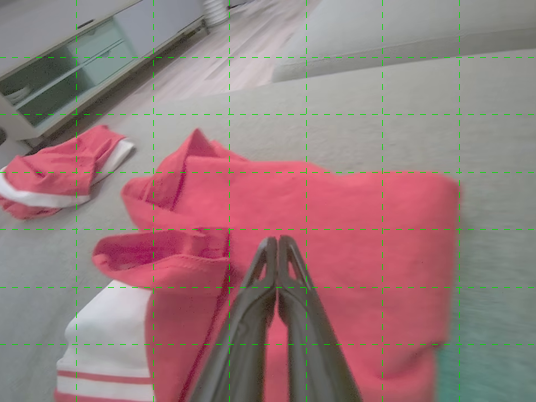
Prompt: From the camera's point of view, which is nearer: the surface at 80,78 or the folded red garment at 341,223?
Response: the folded red garment at 341,223

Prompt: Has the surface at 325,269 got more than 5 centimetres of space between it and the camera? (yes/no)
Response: yes

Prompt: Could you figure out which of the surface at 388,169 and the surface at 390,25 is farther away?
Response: the surface at 390,25

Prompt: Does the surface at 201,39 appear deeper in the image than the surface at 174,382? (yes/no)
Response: yes

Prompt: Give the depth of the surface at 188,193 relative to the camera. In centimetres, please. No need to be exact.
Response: 18 centimetres

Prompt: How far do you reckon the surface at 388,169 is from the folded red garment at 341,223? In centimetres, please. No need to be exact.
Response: 9 centimetres

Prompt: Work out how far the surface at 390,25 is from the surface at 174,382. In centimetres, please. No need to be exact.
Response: 58 centimetres

